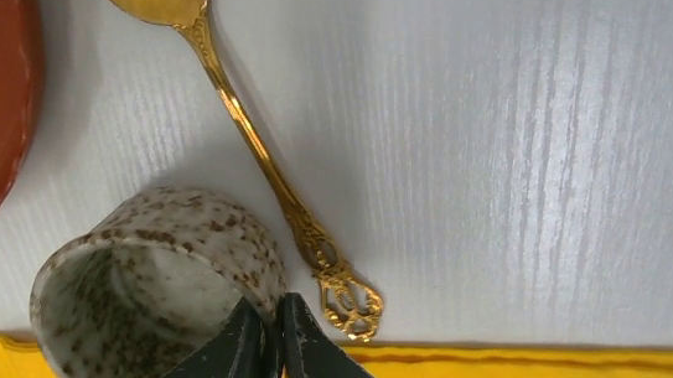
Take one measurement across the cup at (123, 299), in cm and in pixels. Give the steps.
Physical size ≈ 7.3 cm
Edges: (40, 343), (265, 227)
Apparent size = √((265 - 40)² + (343 - 227)²) = 253 px
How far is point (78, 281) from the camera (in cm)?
14.7
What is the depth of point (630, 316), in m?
0.14
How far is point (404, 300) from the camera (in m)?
0.15
